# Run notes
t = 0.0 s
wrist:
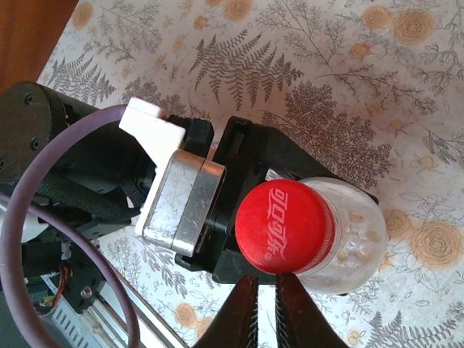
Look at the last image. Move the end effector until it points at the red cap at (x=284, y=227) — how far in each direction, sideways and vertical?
right 0.5 cm, up 1.6 cm
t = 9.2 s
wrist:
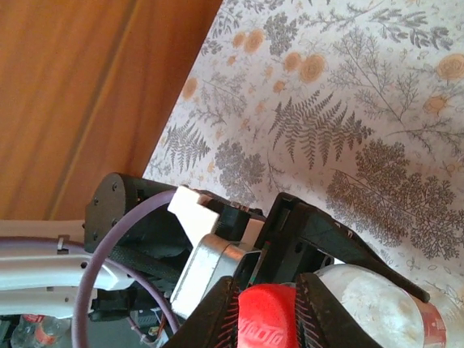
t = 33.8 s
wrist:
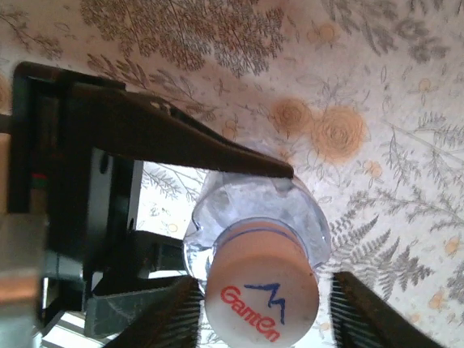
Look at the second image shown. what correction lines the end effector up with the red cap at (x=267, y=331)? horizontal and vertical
right 0.0 cm, down 1.4 cm
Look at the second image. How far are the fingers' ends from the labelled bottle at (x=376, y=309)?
7.8 cm
